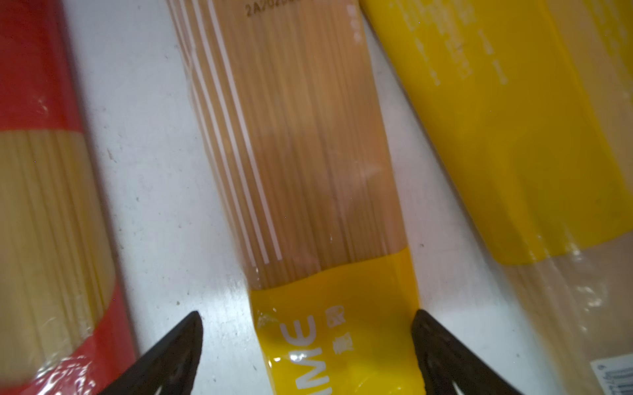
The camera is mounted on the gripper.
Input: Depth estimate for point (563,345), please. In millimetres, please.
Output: 109 millimetres.
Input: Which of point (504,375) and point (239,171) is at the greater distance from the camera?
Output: Point (504,375).
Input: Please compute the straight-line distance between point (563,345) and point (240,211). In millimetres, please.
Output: 168 millimetres.
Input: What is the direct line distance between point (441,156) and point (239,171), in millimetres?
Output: 96 millimetres.
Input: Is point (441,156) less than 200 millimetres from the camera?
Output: Yes.
